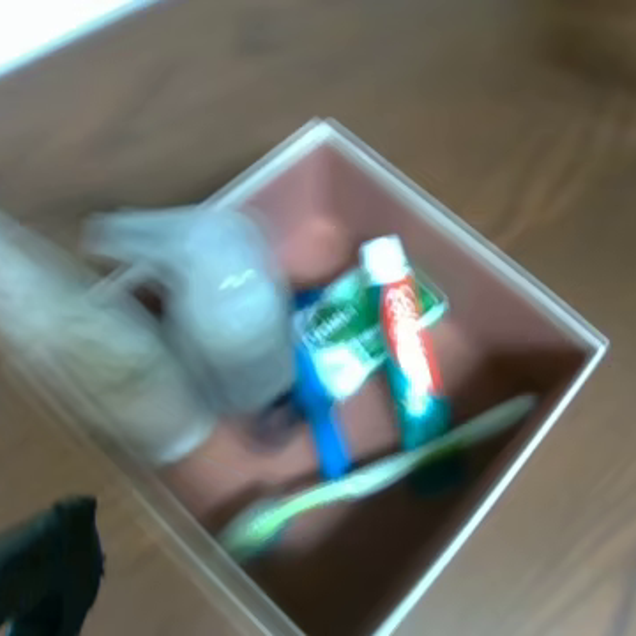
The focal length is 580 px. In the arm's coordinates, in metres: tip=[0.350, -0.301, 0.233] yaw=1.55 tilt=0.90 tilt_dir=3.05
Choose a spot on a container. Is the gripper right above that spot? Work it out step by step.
Container: at (341, 580)
Going straight down, the gripper lands at: (318, 565)
Offset right in the picture ~ 0.012 m
Offset up in the picture ~ -0.008 m
Picture right, in the arm's axes = (cos(yaw), sin(yaw)) = (cos(1.55), sin(1.55)) = (0.021, 1.000)
Picture up, in the arm's axes = (-sin(yaw), cos(yaw)) = (-1.000, 0.021)
Move = offset right * picture right + offset up * picture up = 0.012 * (0.021, 1.000) + (-0.008) * (-1.000, 0.021) = (0.008, 0.012) m
Goal = tip + move = (0.350, -0.301) + (0.008, 0.012) = (0.358, -0.289) m
Length of the move = sqrt(0.008**2 + 0.012**2) = 0.014 m
Lined up (within 0.02 m)? 0.014 < 0.02, so yes
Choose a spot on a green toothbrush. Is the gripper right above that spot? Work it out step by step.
Green toothbrush: at (249, 532)
Going straight down, the gripper lands at: (318, 565)
Offset right in the picture ~ -0.036 m
Offset up in the picture ~ 0.014 m
Picture right, in the arm's axes = (cos(yaw), sin(yaw)) = (cos(1.55), sin(1.55)) = (0.021, 1.000)
Picture up, in the arm's axes = (-sin(yaw), cos(yaw)) = (-1.000, 0.021)
Move = offset right * picture right + offset up * picture up = -0.036 * (0.021, 1.000) + 0.014 * (-1.000, 0.021) = (-0.015, -0.036) m
Goal = tip + move = (0.350, -0.301) + (-0.015, -0.036) = (0.335, -0.337) m
Length of the move = sqrt((-0.015)**2 + (-0.036)**2) = 0.039 m
Lined up (within 0.02 m)? 0.039 >= 0.02, so no
